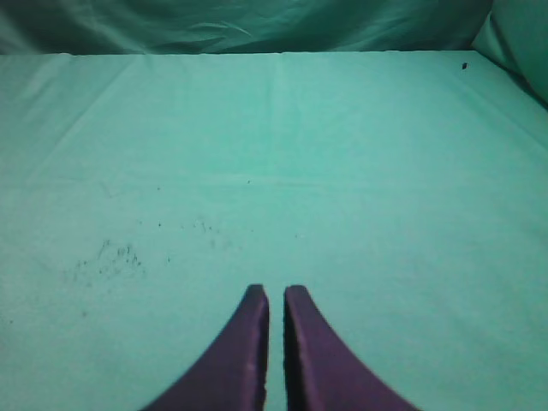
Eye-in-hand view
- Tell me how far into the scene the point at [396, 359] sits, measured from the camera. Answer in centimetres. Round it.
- 26 cm.
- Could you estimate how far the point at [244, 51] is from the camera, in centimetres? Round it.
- 73 cm.
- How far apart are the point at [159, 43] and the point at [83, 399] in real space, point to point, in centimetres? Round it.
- 63 cm.
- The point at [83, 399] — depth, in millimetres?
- 243 mm.
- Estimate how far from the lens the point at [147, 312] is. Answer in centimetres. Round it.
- 29 cm.
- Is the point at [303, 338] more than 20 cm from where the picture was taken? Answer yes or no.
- No.
